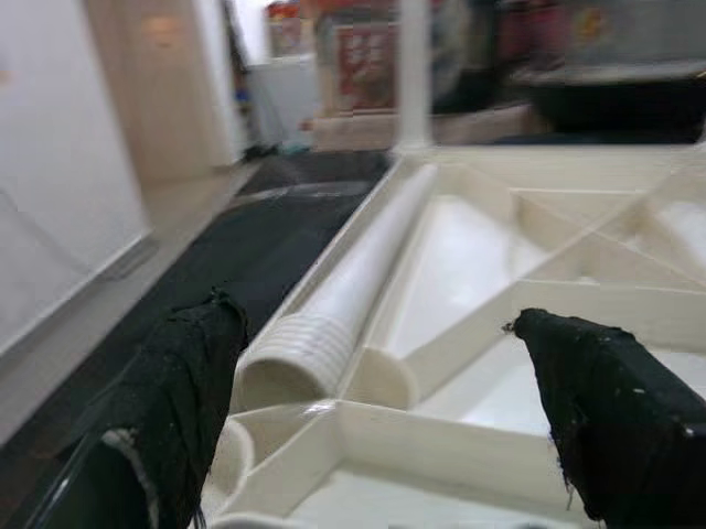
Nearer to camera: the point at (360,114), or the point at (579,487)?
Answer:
The point at (579,487).
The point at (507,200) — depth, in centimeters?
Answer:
35.5 centimeters.
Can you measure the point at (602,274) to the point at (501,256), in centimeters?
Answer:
6.3 centimeters.
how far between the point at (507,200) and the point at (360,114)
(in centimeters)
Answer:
69.4 centimeters.
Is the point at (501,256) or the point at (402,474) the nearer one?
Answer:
The point at (402,474).
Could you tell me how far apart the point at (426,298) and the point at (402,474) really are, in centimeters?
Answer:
11.3 centimeters.
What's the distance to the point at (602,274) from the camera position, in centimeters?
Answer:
27.3 centimeters.
